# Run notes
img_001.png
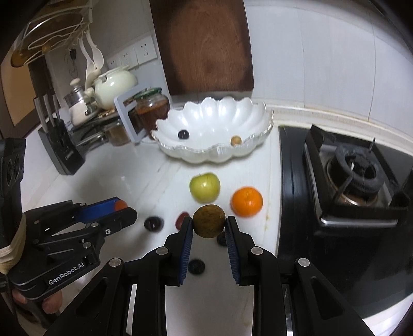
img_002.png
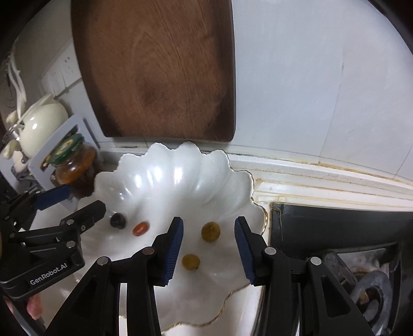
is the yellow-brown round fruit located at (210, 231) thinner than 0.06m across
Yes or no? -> Yes
